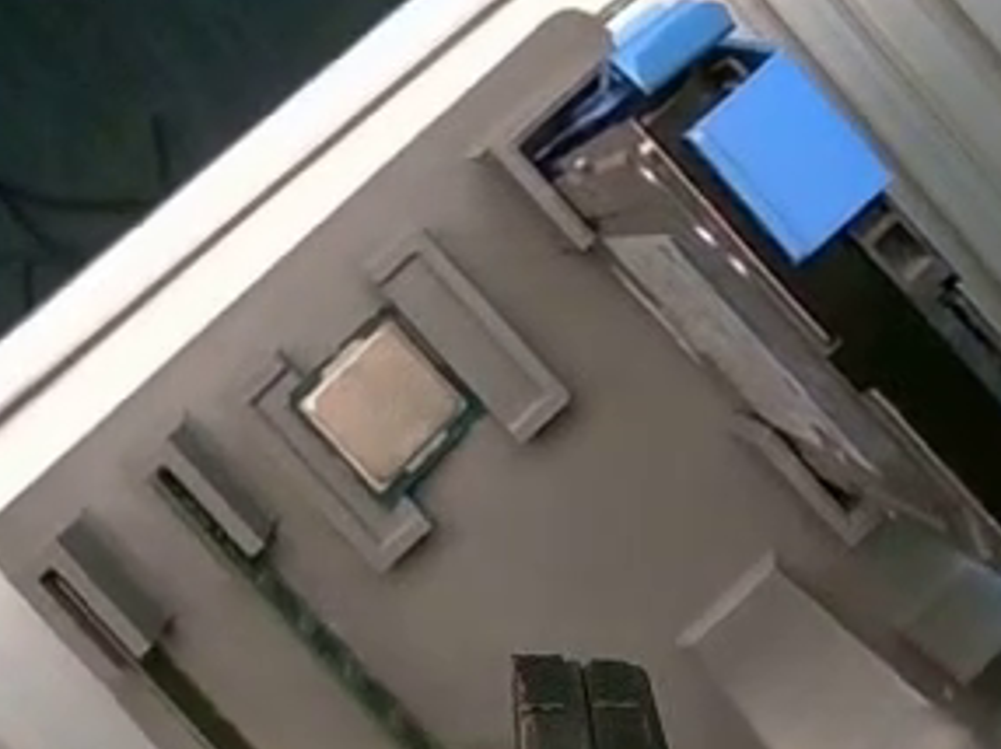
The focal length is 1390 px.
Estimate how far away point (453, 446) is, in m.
0.351
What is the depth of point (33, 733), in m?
0.354
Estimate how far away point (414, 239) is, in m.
0.344
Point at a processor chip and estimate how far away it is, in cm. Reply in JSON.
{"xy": [383, 400], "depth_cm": 34.5}
